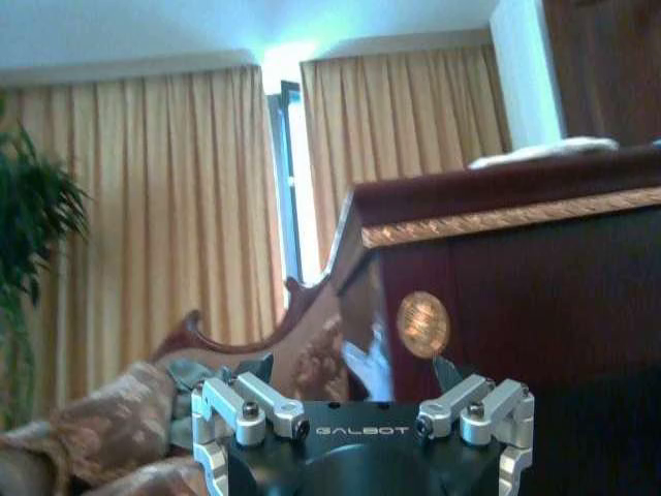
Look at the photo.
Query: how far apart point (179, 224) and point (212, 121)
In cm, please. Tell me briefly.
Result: The Euclidean distance from point (179, 224) to point (212, 121) measures 66 centimeters.
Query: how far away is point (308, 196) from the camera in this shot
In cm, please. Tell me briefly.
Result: Point (308, 196) appears at a camera distance of 269 centimeters.
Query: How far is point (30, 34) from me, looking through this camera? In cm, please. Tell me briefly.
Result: Point (30, 34) appears at a camera distance of 209 centimeters.
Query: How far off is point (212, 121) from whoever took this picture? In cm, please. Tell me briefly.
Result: Measured from the camera, point (212, 121) is 264 centimeters away.
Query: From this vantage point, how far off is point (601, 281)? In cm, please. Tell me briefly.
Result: Relative to the camera, point (601, 281) sits at a depth of 33 centimeters.
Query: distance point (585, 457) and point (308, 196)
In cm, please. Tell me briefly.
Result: The actual distance between point (585, 457) and point (308, 196) is close to 247 centimeters.
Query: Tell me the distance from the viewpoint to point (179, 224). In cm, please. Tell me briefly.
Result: Point (179, 224) lies at roughly 254 centimeters from the camera.
